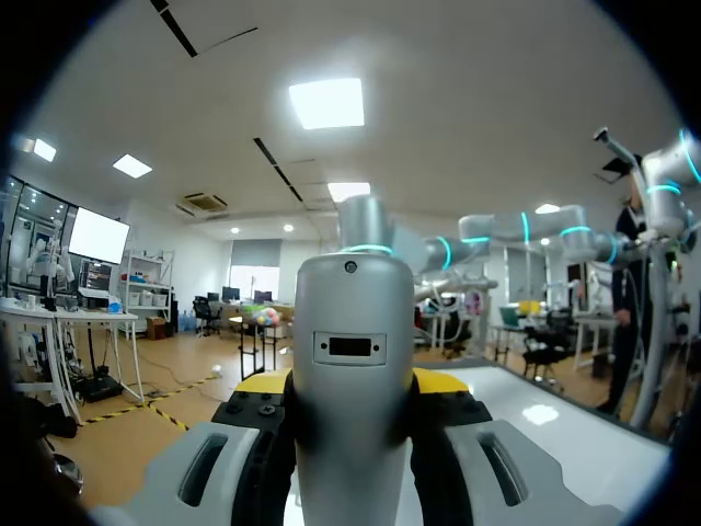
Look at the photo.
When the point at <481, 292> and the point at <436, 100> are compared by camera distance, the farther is the point at <481, 292>.
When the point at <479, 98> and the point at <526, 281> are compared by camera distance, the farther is the point at <526, 281>.
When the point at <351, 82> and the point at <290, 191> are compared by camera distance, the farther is the point at <290, 191>.
